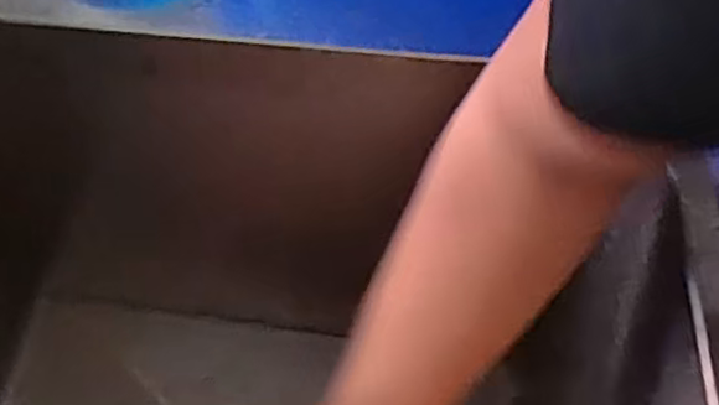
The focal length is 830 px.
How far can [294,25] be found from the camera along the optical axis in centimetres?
49.8

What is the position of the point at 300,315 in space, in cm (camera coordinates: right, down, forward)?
(-5.7, 10.4, 78.8)

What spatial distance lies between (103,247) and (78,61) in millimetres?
233

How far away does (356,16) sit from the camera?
509 mm

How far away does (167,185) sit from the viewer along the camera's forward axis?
643 mm

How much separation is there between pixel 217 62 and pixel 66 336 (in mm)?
420

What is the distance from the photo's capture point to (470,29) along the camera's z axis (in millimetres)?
500

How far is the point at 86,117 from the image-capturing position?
57.2 centimetres

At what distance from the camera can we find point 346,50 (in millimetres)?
490

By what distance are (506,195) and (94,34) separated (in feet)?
0.890

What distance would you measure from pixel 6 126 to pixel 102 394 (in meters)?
0.296

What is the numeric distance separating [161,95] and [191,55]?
5.5 cm

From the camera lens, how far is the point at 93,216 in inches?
26.36

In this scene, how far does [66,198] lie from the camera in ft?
2.122

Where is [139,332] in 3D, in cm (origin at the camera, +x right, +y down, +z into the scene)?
(-21.7, 12.8, 80.5)

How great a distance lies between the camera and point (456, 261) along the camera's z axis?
0.394 meters

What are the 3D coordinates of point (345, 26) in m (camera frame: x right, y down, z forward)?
(-0.009, -0.106, 0.498)
